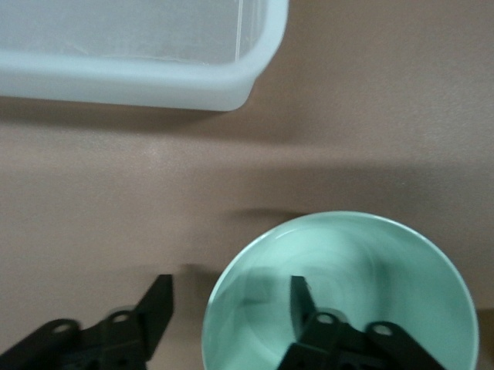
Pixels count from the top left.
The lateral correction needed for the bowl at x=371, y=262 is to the right.
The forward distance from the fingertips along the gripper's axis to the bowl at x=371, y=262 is 0.006m.
